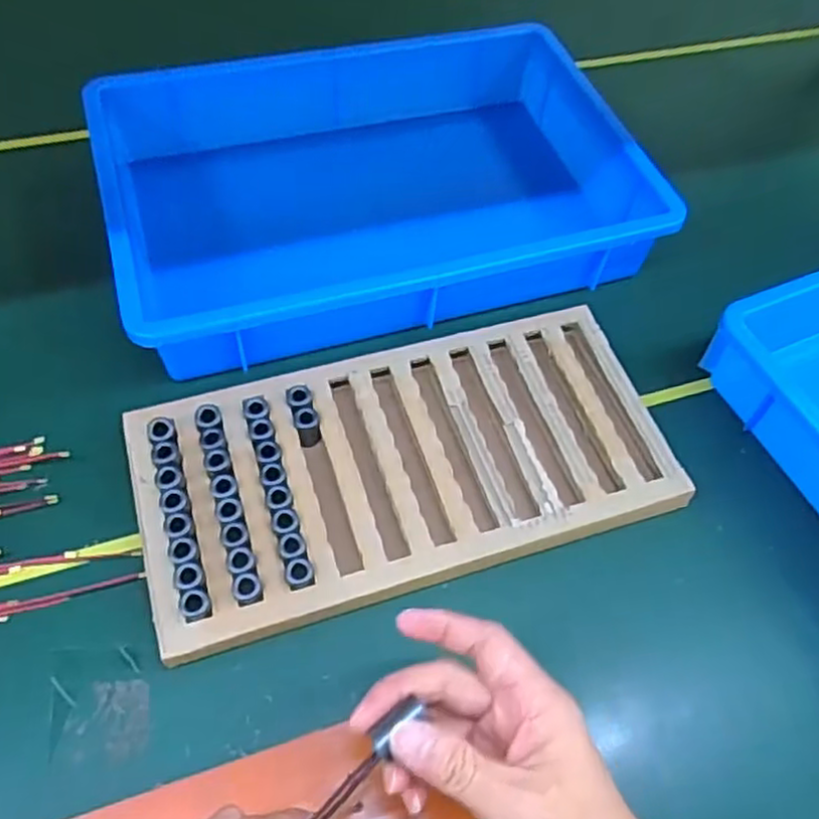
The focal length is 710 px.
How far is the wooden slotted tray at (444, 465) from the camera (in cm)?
49.8
